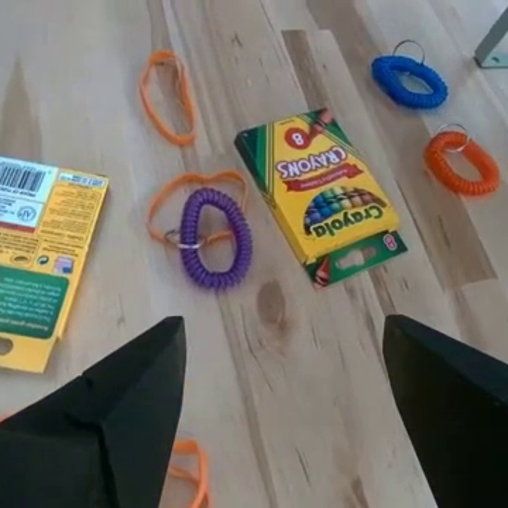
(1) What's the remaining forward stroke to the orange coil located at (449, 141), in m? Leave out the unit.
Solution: 0.241
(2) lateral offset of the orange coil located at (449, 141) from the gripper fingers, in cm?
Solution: 13.2 right
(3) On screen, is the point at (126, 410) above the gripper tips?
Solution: nope
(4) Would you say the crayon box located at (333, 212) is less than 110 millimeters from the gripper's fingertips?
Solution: nope
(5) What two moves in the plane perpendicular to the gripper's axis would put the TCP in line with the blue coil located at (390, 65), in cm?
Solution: 9.6 right, 6.6 up
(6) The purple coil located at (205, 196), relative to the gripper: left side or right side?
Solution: left
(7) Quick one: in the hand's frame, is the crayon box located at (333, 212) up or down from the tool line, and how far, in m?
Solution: 0.022 down
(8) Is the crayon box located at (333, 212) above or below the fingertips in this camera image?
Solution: above
